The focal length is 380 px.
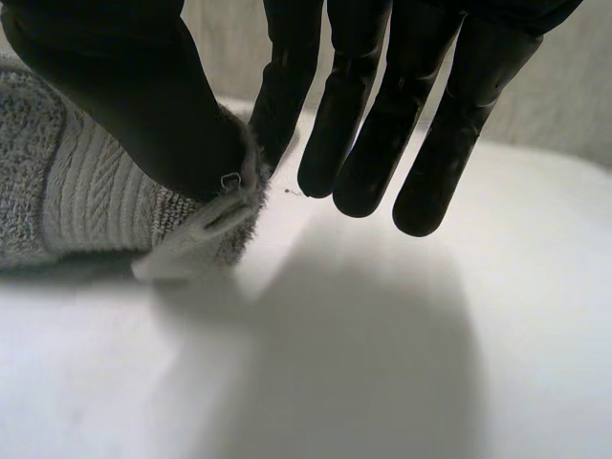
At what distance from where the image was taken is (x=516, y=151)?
565 mm

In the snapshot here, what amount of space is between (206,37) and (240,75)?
0.082m

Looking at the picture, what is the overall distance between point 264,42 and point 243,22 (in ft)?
0.149

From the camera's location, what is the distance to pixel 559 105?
1.829 ft

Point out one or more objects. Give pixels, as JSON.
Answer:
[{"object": "ribbed hem band", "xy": [97, 191]}]

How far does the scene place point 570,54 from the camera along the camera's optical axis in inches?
20.83

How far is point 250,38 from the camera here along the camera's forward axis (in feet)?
2.018

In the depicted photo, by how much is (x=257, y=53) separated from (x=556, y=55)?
1.470 ft

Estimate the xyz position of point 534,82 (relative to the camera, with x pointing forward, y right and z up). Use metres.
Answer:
(0.553, 0.343, 0.213)

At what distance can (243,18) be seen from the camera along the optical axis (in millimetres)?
605

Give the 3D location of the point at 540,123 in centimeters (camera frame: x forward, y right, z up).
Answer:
(57.4, 36.6, 15.8)

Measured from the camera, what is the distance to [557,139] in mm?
576

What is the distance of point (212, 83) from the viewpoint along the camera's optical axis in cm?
65.9

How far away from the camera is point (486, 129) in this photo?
59.4 cm
